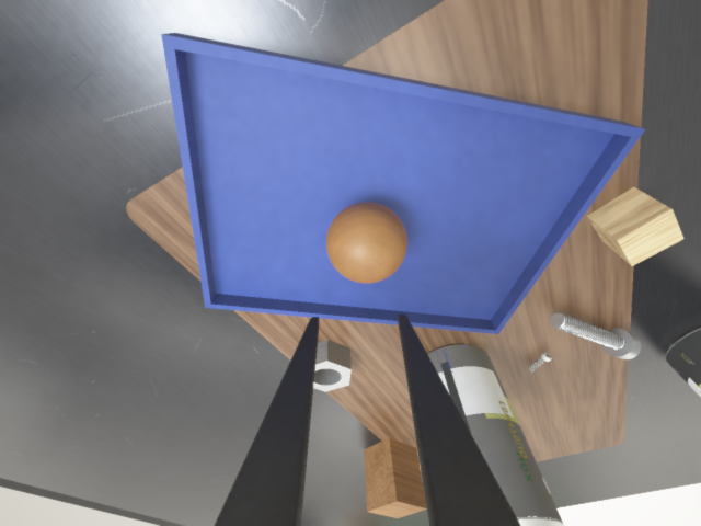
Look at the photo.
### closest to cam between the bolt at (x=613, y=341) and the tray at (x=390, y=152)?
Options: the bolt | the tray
the tray

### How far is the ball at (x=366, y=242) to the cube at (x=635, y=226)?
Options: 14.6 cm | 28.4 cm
14.6 cm

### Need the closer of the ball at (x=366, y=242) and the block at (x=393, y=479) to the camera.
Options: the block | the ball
the ball

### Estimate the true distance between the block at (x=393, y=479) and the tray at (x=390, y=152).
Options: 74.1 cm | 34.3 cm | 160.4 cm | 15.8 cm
34.3 cm

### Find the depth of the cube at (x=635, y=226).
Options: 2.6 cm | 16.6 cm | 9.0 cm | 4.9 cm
16.6 cm

